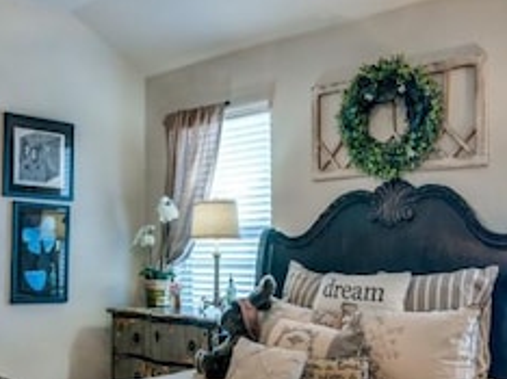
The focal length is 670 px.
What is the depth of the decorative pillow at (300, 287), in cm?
372.0
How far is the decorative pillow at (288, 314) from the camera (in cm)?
332.8
